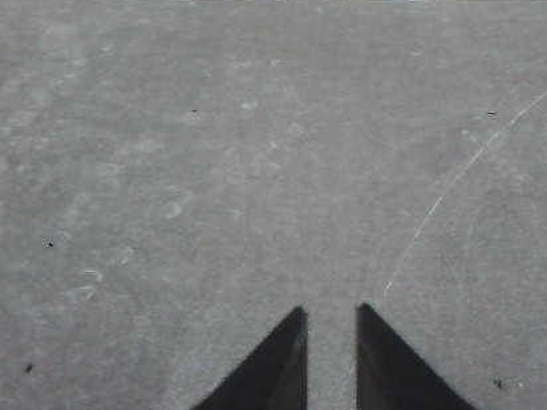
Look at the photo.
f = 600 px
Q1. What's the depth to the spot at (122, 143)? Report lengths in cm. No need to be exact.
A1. 42 centimetres

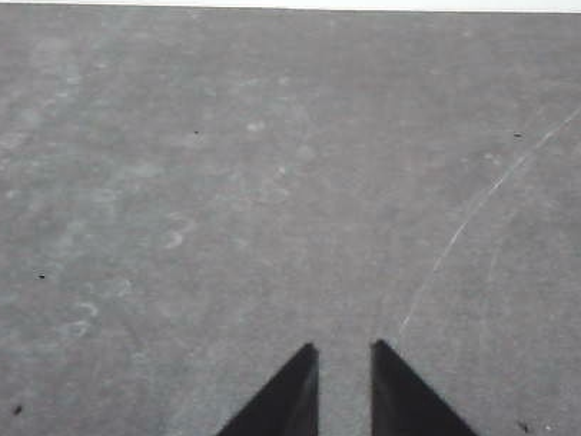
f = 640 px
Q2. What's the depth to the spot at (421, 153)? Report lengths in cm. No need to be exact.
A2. 43 centimetres

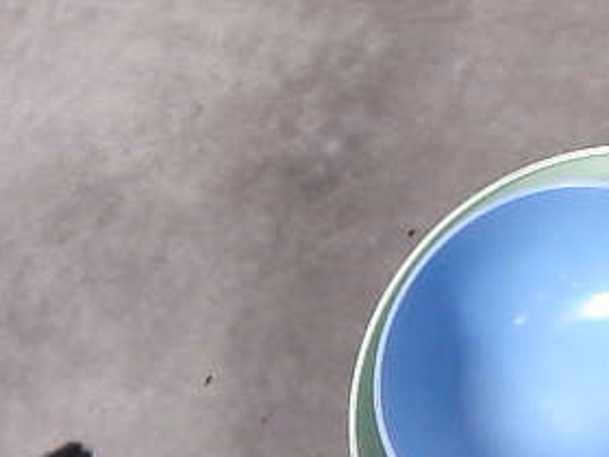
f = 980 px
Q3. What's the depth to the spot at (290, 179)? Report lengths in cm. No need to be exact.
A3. 52 centimetres

